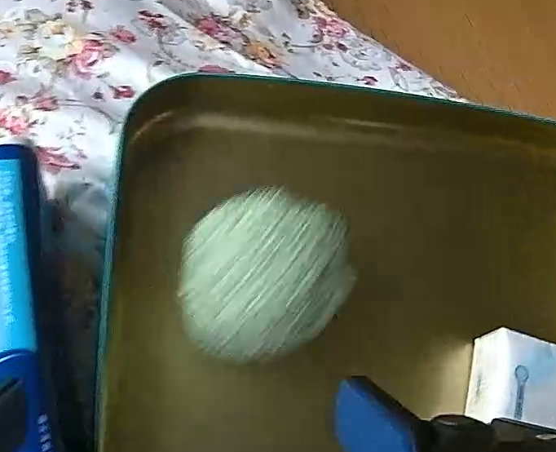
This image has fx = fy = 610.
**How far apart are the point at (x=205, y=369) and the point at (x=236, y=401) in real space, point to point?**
The estimated distance from the point at (x=236, y=401) to the point at (x=205, y=369) is 18 millimeters.

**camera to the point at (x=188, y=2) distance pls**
The picture puts the point at (x=188, y=2) at a depth of 353 millimeters.

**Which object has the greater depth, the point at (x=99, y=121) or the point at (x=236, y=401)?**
Between the point at (x=99, y=121) and the point at (x=236, y=401), the object deeper in the scene is the point at (x=99, y=121).

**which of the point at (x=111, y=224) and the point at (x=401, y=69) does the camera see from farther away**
Checking the point at (x=111, y=224) against the point at (x=401, y=69), the farther from the camera turns out to be the point at (x=401, y=69).

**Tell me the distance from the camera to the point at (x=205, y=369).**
The point at (x=205, y=369) appears at a camera distance of 242 millimeters.

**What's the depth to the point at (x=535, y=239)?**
The picture puts the point at (x=535, y=239) at a depth of 304 millimeters.

